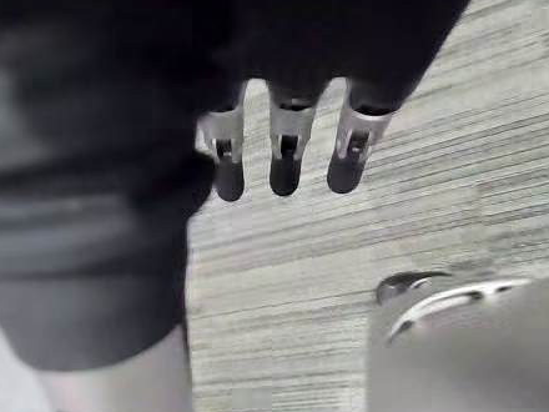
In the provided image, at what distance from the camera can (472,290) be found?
16.3 cm

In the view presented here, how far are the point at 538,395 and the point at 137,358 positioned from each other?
101mm

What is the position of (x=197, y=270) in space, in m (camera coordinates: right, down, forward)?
(-0.143, 0.120, 0.691)

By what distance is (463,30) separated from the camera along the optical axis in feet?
1.905

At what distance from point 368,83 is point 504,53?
0.577 m

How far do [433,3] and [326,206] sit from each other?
54.4 centimetres

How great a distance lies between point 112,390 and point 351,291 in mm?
544

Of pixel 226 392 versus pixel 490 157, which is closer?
pixel 490 157

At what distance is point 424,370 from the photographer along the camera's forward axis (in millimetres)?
125

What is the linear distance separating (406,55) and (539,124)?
1.805ft

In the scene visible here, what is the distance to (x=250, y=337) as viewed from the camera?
0.632 m

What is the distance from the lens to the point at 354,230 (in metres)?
0.593

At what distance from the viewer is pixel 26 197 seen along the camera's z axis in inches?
1.93

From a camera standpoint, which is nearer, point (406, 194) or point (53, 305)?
point (53, 305)

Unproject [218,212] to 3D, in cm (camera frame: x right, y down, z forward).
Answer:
(-10.2, 1.3, 69.2)

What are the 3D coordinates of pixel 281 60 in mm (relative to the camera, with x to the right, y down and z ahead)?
(1, -30, 82)

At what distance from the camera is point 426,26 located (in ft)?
0.271

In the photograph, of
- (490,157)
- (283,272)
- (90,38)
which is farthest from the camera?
(283,272)

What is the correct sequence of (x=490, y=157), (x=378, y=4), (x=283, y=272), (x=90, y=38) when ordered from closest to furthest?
1. (x=90, y=38)
2. (x=378, y=4)
3. (x=490, y=157)
4. (x=283, y=272)

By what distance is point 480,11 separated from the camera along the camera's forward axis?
57.7 cm

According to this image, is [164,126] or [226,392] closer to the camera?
[164,126]

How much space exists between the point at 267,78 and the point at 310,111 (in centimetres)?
5.3

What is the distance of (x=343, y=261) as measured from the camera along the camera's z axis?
59.2 centimetres
